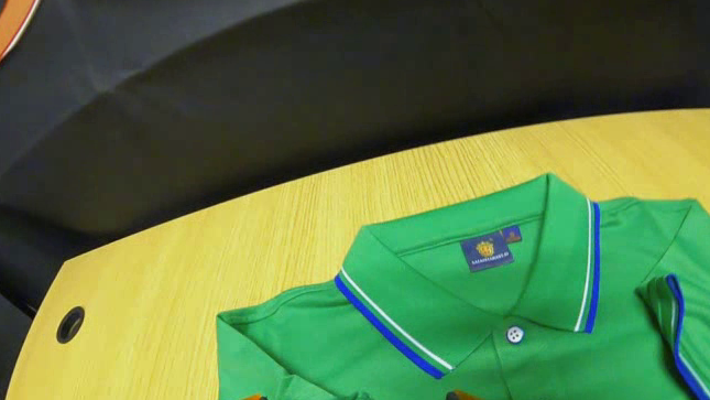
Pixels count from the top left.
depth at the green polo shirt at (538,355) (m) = 0.139
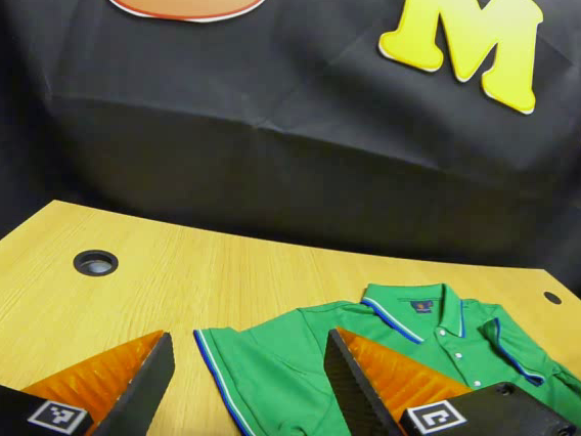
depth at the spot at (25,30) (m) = 0.278
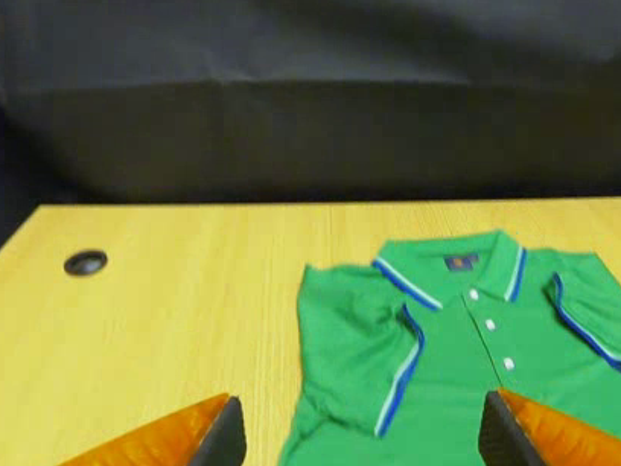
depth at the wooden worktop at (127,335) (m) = 0.407
